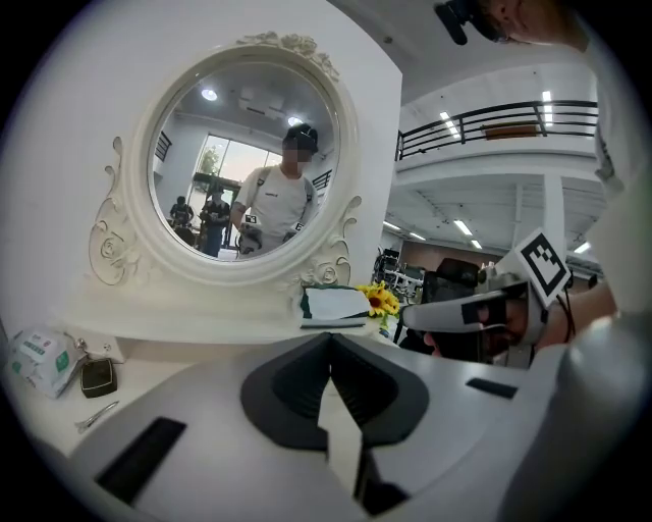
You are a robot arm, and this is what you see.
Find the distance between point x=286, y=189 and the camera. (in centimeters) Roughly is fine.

It's 34 cm away.

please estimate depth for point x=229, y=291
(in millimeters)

291 mm or so.

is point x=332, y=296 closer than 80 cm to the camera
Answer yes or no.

Yes

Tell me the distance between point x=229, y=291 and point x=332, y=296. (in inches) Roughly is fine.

That's roughly 9 in.

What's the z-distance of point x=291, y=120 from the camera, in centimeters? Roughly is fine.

Roughly 31 cm from the viewpoint.

